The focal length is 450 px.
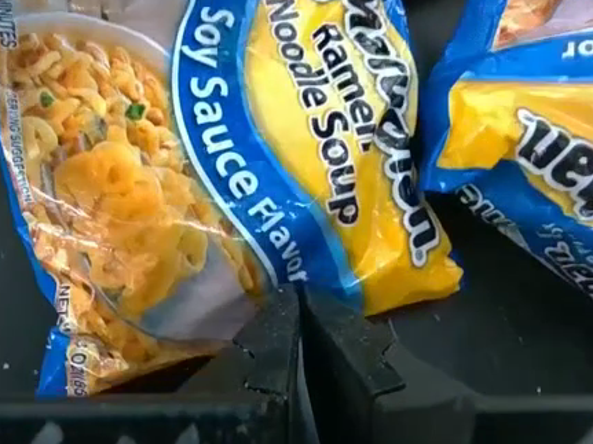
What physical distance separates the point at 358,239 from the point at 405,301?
2.4 cm

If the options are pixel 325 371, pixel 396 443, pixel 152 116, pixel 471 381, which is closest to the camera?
pixel 396 443

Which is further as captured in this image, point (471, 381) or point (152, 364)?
point (471, 381)

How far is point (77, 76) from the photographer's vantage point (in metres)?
0.102

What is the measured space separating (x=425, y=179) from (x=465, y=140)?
0.52 inches

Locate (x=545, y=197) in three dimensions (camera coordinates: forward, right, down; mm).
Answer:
(114, 61, -6)

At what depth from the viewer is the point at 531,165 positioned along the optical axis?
0.112 m

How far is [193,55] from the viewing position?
109 mm

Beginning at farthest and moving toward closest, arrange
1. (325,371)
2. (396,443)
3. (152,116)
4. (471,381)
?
1. (471,381)
2. (152,116)
3. (325,371)
4. (396,443)

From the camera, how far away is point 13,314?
11.7cm

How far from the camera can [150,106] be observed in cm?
10.2

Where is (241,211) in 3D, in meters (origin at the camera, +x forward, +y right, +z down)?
(0.097, -0.012, -0.002)

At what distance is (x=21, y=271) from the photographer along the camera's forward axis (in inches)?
4.80

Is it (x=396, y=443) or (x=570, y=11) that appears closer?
(x=396, y=443)

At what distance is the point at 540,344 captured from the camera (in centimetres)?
13.6

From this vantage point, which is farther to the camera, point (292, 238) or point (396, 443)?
point (292, 238)

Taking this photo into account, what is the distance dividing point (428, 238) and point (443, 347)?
0.038m

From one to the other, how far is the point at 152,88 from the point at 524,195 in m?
0.095

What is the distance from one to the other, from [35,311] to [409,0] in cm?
17.3

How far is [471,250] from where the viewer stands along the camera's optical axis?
0.145 meters

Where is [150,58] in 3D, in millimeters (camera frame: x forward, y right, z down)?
(108, -36, -41)

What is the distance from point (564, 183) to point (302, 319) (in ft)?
0.238

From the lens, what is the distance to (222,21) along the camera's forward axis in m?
0.115
